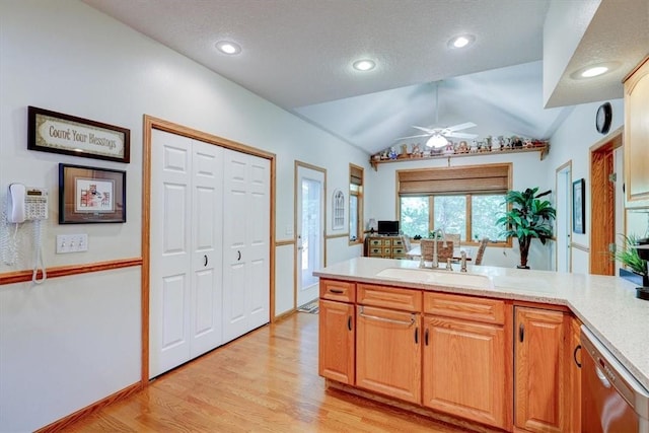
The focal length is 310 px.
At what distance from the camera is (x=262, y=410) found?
2.10m

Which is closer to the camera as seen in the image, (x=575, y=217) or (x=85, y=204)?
(x=85, y=204)

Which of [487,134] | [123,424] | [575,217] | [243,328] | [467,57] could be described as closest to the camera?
[123,424]

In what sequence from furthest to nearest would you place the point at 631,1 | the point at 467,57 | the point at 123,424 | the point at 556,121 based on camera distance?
the point at 556,121 > the point at 467,57 > the point at 123,424 > the point at 631,1

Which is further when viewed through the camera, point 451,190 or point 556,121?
point 451,190

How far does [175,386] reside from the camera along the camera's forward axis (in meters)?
2.38

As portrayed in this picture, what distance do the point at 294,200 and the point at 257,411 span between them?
2.63m

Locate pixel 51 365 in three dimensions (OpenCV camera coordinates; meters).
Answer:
(-1.64, 0.90, 1.85)

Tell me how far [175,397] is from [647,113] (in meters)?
3.38

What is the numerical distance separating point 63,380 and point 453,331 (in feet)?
7.99

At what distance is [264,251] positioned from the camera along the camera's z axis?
12.1 ft

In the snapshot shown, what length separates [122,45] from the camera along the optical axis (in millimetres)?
2209

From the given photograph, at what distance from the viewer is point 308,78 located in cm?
309

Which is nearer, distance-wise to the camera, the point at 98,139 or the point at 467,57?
the point at 98,139

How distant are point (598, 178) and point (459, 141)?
11.3ft

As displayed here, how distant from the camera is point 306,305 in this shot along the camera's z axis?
4504 mm

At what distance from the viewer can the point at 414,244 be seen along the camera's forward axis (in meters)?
6.97

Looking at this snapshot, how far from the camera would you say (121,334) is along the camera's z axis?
2.22 m

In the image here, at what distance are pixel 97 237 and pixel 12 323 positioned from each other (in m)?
0.62

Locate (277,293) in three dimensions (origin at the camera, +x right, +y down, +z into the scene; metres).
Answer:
(-0.60, 0.98, 3.90)

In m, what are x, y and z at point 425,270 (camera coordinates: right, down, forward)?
(0.79, 0.42, 2.40)

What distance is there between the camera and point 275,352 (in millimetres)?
2988

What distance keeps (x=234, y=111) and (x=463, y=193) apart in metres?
5.29
